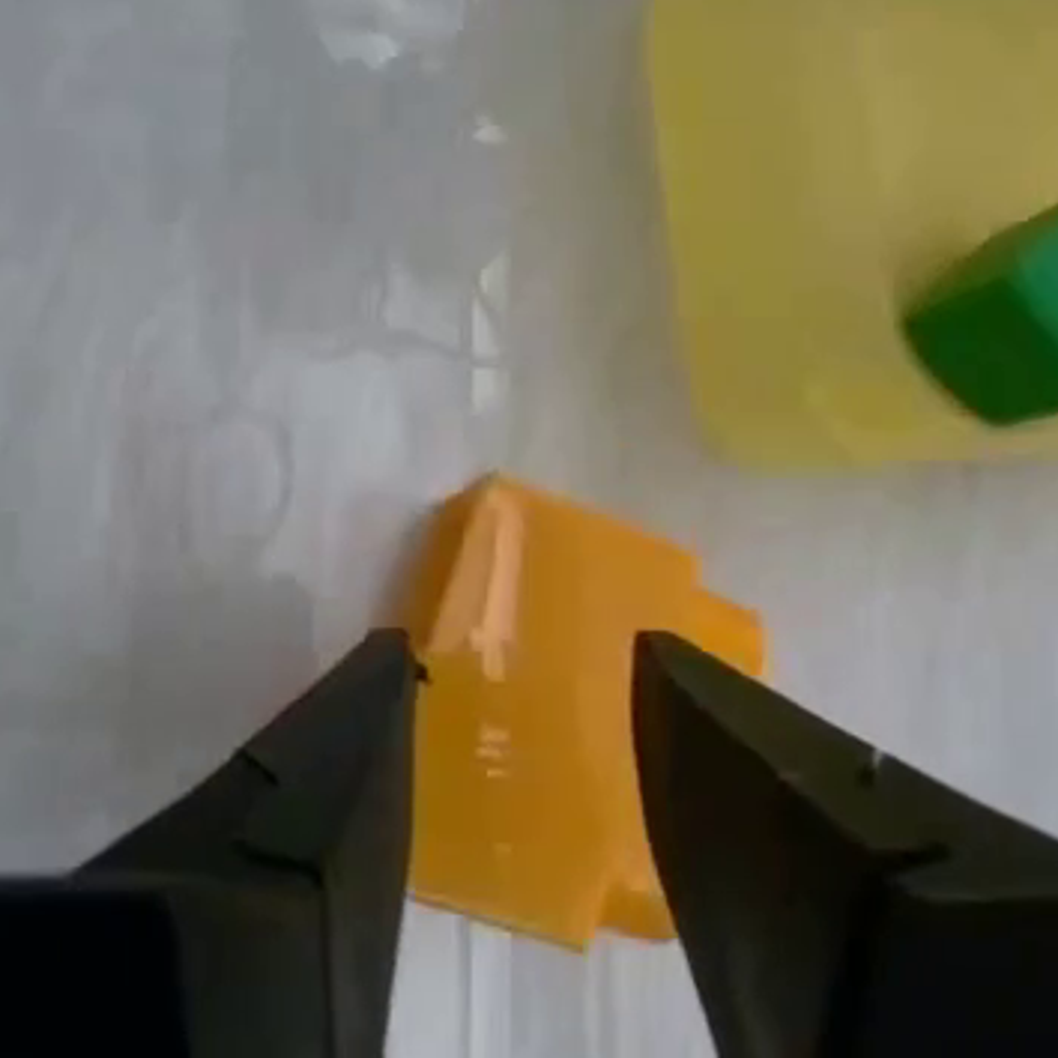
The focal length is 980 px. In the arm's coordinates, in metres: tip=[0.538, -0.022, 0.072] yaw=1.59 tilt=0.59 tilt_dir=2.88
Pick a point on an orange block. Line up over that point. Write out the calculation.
Orange block: pixel (539, 700)
Where the gripper would land: (456, 691)
Offset right in the image ≈ 0.012 m
Offset up in the image ≈ -0.001 m
Image right, in the arm's axes = (cos(yaw), sin(yaw)) = (cos(1.59), sin(1.59)) = (-0.019, 1.000)
Image up, in the arm's axes = (-sin(yaw), cos(yaw)) = (-1.000, -0.019)
Move = offset right × image right + offset up × image up = 0.012 × (-0.019, 1.000) + (-0.001) × (-1.000, -0.019) = (0.001, 0.012) m
Goal = tip + move = (0.538, -0.022) + (0.001, 0.012) = (0.539, -0.010) m
Length of the move = √(0.001² + 0.012²) = 0.012 m
Lined up to begin with (within 0.02 m)? 0.012 < 0.02, so yes
